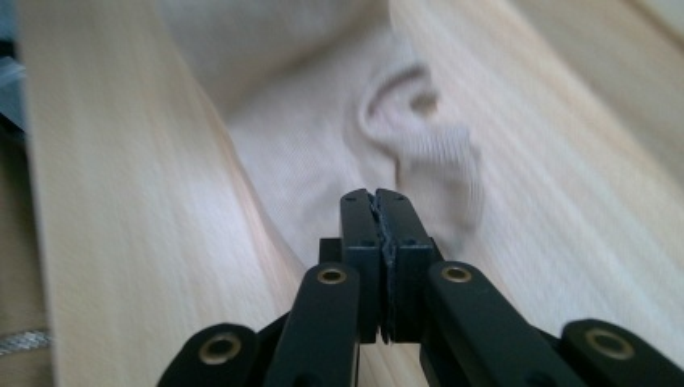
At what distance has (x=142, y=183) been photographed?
15.0cm

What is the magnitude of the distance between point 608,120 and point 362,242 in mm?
128

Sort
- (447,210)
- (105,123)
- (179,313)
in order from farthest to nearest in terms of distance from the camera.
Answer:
(105,123) → (179,313) → (447,210)

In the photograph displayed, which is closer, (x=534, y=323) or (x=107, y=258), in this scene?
(x=534, y=323)

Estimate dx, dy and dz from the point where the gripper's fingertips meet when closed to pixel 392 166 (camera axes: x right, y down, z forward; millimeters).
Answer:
(8, -15, 3)

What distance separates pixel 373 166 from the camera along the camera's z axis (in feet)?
0.38

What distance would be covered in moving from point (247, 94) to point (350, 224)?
0.10 m

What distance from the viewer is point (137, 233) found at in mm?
142

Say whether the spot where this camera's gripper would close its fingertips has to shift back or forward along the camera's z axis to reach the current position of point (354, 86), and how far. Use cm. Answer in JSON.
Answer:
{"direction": "forward", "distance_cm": 1.9}

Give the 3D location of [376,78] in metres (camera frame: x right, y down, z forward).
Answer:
(0.013, -0.043, 0.131)

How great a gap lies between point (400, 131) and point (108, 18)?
7.06 inches

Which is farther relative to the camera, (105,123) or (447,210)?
(105,123)

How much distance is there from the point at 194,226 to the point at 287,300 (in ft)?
0.16

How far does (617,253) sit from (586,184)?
0.086ft

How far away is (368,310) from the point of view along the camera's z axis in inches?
2.65

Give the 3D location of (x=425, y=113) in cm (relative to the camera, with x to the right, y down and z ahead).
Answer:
(3.4, -3.2, 14.2)

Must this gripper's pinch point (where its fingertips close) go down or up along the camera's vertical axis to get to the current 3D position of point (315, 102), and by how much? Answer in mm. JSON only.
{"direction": "up", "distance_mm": 40}

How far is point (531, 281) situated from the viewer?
0.12 metres

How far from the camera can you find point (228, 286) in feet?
0.43

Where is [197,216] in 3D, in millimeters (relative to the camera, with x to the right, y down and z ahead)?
(-58, 10, 142)

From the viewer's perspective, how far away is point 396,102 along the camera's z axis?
127 mm

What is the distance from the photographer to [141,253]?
13.9 cm

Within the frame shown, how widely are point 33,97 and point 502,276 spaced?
9.09 inches

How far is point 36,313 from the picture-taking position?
0.457ft

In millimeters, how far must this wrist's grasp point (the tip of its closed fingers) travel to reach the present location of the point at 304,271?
34

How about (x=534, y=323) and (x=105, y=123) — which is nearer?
(x=534, y=323)

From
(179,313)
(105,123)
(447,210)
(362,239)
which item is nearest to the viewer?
(362,239)
